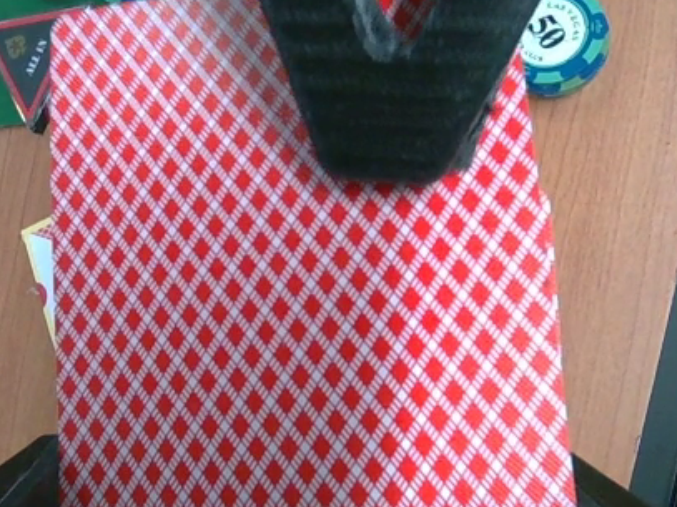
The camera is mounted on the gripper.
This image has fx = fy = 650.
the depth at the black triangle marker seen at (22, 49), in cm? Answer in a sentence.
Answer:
The black triangle marker seen at (22, 49) sits about 30.8 centimetres away.
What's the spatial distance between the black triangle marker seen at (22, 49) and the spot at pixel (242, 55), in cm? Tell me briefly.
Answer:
Somewhere around 27.7 centimetres.
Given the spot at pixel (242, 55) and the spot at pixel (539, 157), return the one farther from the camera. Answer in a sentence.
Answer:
That would be the spot at pixel (539, 157).
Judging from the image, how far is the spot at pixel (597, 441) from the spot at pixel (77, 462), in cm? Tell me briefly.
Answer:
Close to 21.7 centimetres.
